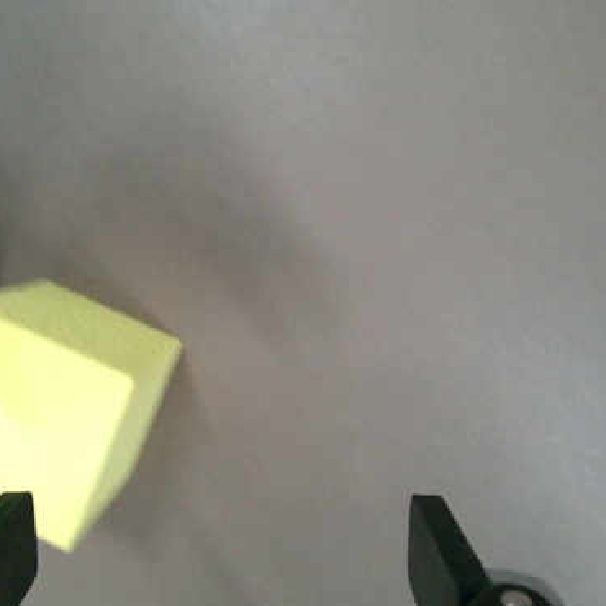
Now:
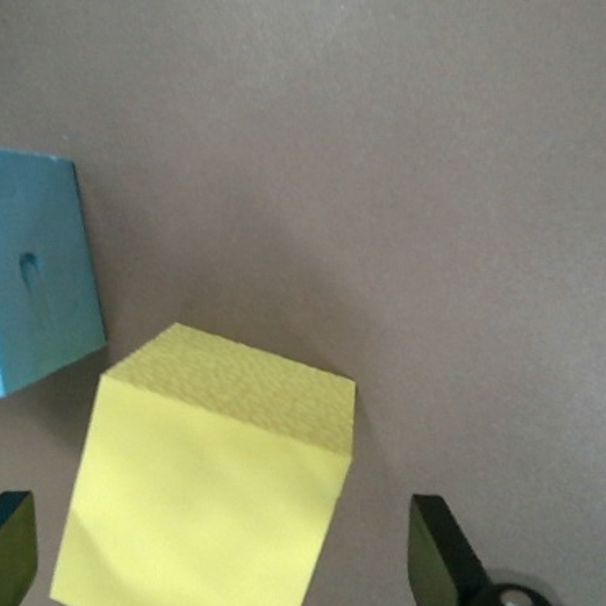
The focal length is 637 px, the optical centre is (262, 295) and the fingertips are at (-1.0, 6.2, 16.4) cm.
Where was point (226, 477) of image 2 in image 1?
[46, 387]
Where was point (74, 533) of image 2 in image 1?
out of view
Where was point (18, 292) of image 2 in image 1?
out of view
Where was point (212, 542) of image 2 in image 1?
[30, 438]
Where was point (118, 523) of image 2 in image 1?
out of view
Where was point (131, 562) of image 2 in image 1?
out of view
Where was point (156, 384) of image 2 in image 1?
[1, 313]
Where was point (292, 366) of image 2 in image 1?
[129, 321]
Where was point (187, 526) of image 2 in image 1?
[12, 423]
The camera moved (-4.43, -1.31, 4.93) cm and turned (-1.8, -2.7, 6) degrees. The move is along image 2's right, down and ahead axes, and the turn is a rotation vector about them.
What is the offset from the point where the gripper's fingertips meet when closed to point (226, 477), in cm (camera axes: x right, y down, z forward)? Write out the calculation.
Match in image 1: (46, 387)
Lens distortion: small
Without the rotation = (46, 387) rotated by (1.8, 2.7, -6) degrees = (89, 386)
Shift in x = 89 - 226 = -137 px
Pixels from centre = 89 - 262 = -173 px
Depth = (focal length * move right - pixels from centre * move ahead) / shift = (637 * (-4.43) - (-173) * 4.93) / (-137) = (-2821.91 - (-852.89)) / (-137) = -1969.02 / (-137) = 14.4 cm
Right of the camera = (x - centre x) * depth / focal length = (226 - 262) * 14.4 / 637 = -0.8 cm
Down from the camera = (y - centre y) * depth / focal length = (477 - 295) * 14.4 / 637 = 4.1 cm
From the fingertips = (right, down, depth) - fingertips = (-0.8, 4.1, 14.4) - (-1.0, 6.2, 16.4) = (0.2, -2.1, -2.0) cm
Is that point where the fingertips would close? no
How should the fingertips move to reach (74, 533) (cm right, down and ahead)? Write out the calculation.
Match in image 1: out of view, so can't triangulate
Depth: about 14.9 cm
Right of the camera = (x - centre x) * depth / focal length = (74 - 262) * 14.9 / 637 = -4.4 cm
Down from the camera = (y - centre y) * depth / focal length = (533 - 295) * 14.9 / 637 = 5.6 cm
From the fingertips = (right, down, depth) - fingertips = (-4.4, 5.6, 14.9) - (-1.0, 6.2, 16.4) = (-3.4, -0.6, -1.5) cm
Is that point where the fingertips would close? maybe
